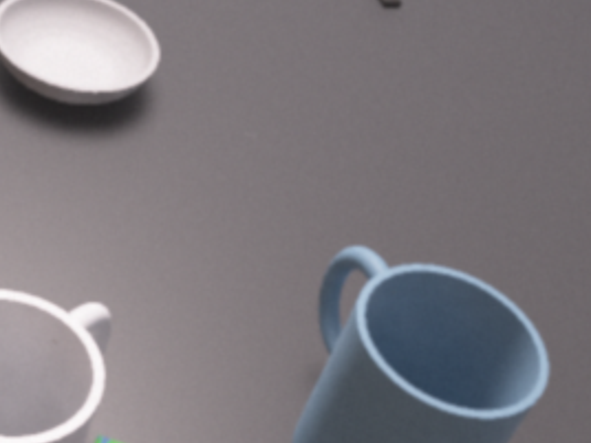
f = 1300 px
**Question:** is the bowl at <73, 45> nearer to camera compared to the point at <556, 71>
**Answer:** yes

**Question:** The point at <545, 309> and the point at <506, 422>: which is further from the camera?
**Answer:** the point at <545, 309>

**Question:** Is the separation between the point at <129, 437> and the camera under 40 centimetres?
**Answer:** no

**Question:** The point at <102, 422> is how far from the camera? Say it as you would aloud.
**Answer:** fifty-five centimetres

**Question:** Can you tell how far the point at <181, 188> is from the camera? Say it as you would aloud.
**Answer:** sixty-eight centimetres

